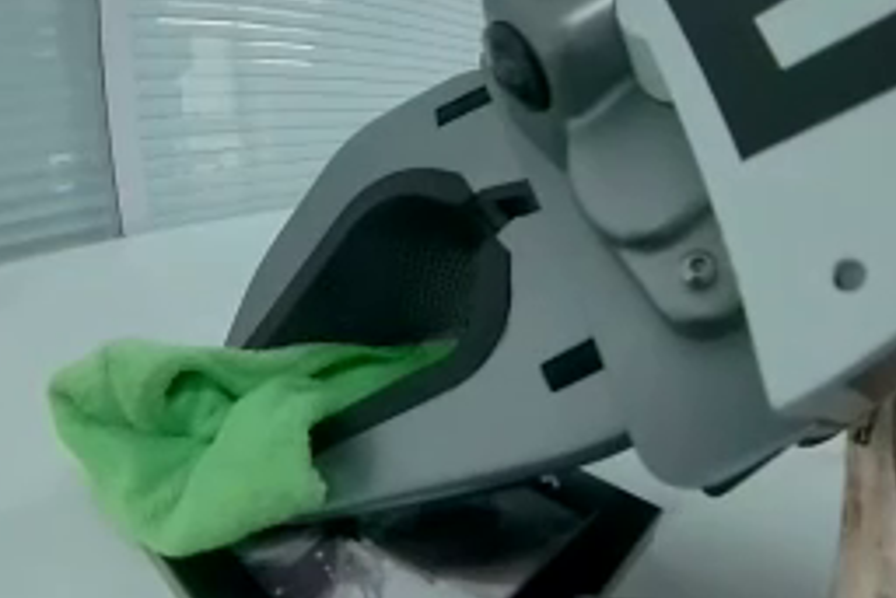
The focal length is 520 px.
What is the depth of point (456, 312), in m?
0.161
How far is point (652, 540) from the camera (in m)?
0.141
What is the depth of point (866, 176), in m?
0.047
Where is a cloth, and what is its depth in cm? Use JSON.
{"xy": [197, 435], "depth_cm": 12.9}
